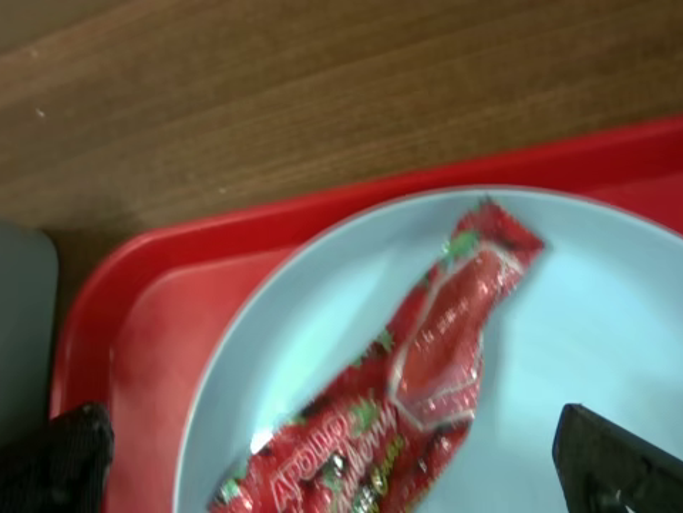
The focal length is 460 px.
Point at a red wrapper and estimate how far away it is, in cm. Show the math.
Position in the image: (355, 458)
Edge pixels: (357, 360), (456, 448)
Span in pixels = sqrt((456 - 357)^2 + (448 - 360)^2) = 132 px
Actual span ≈ 3.8 cm
Distance = focal length * actual span / span in pixels = 460 * 3.8 / 132 = 13.2 cm
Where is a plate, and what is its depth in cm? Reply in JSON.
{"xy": [636, 332], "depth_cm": 13.4}
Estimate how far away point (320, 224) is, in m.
0.17
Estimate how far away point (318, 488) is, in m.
0.14
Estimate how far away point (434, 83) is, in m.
0.19
